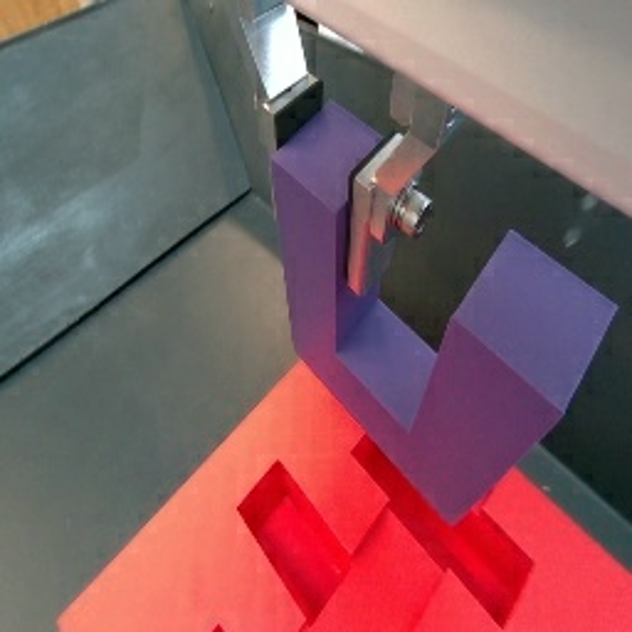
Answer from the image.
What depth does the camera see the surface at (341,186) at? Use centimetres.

Looks like 12.3 cm.

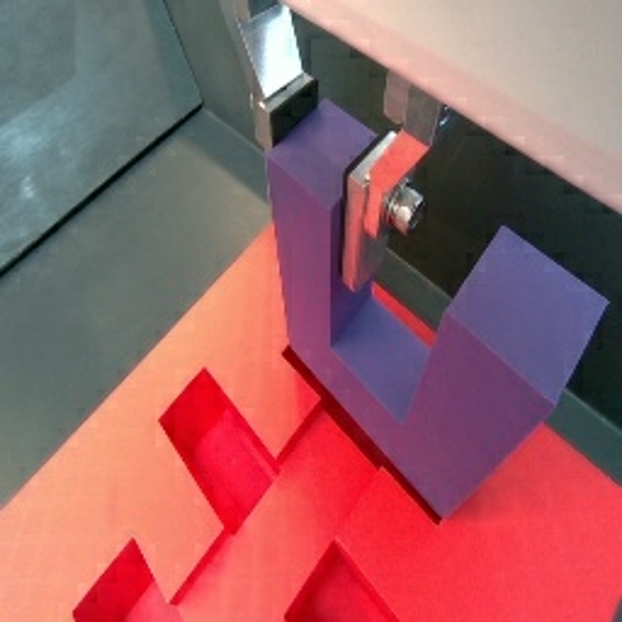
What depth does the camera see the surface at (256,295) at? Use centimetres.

Looks like 24.0 cm.

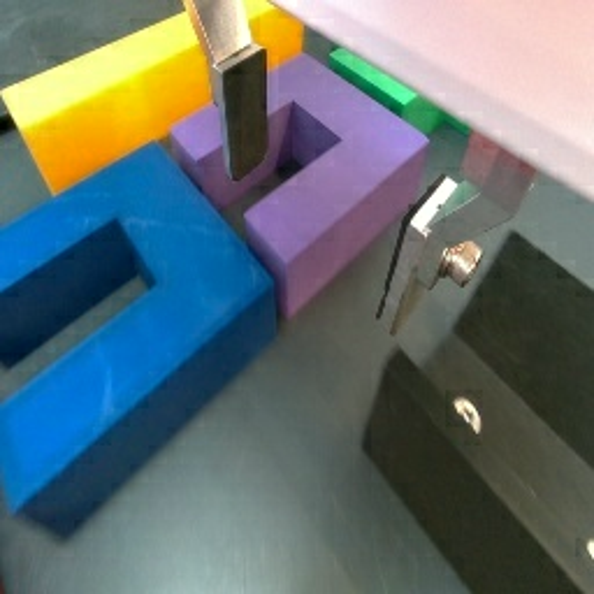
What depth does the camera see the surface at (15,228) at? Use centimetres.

Looks like 16.0 cm.

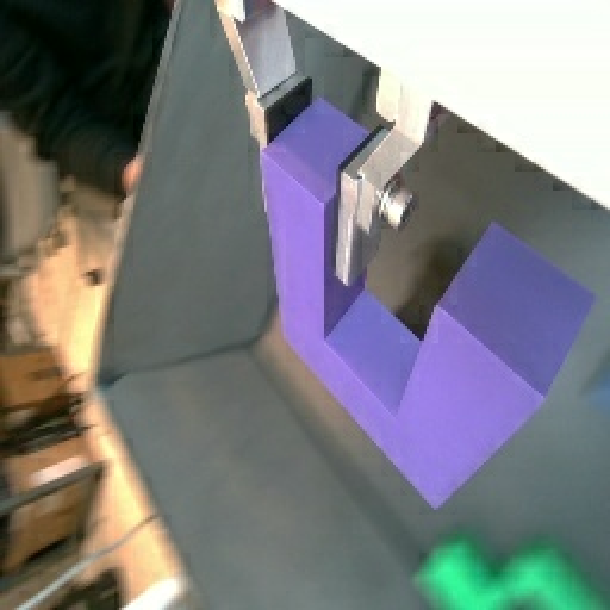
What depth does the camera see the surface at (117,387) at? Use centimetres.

Looks like 54.4 cm.

